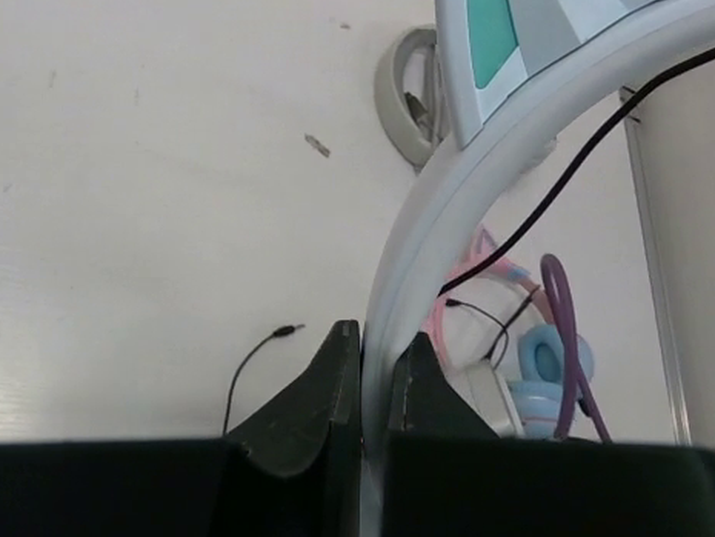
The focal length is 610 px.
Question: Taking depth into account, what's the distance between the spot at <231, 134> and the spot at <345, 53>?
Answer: Approx. 18.5 cm.

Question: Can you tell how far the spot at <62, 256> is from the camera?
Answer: Approx. 47.0 cm.

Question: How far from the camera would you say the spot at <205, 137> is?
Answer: Approx. 55.8 cm.

